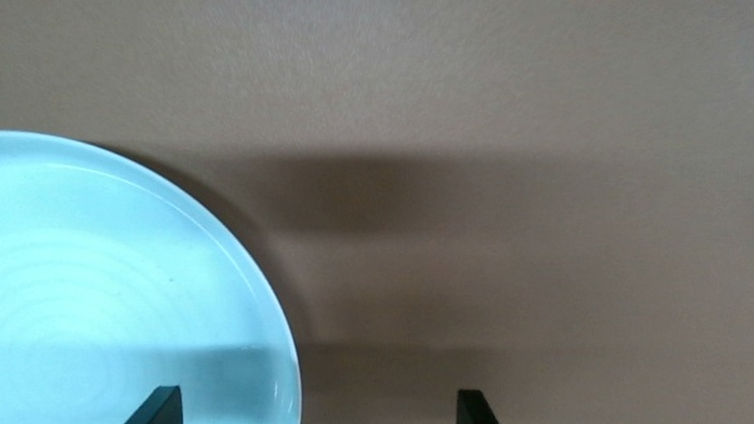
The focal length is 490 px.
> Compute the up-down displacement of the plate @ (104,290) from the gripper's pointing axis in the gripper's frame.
Approximately 1.4 inches up.
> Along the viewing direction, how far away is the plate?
About 7.0 inches.
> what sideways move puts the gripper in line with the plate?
About 3.2 inches left, I think.
